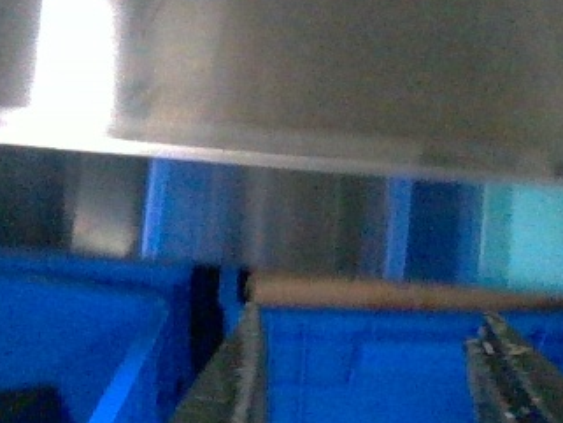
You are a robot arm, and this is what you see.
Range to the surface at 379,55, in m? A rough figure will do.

Roughly 0.40 meters

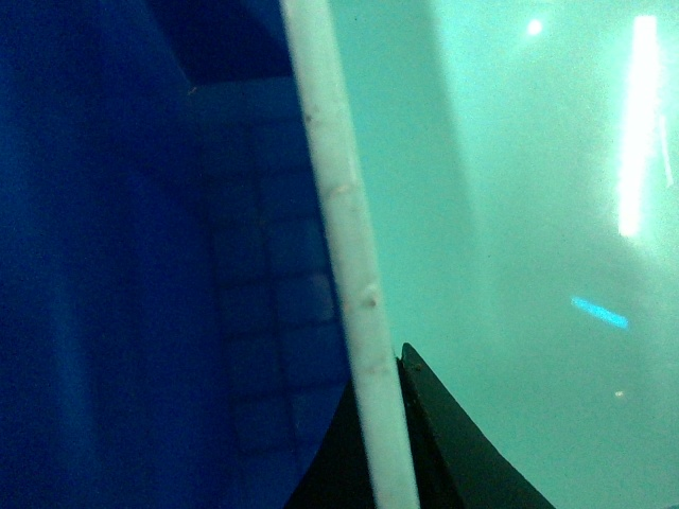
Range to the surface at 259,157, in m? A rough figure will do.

Roughly 0.23 meters

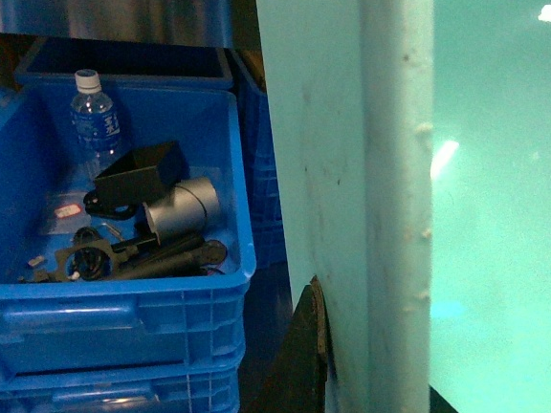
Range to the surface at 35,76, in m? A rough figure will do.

Roughly 0.63 meters

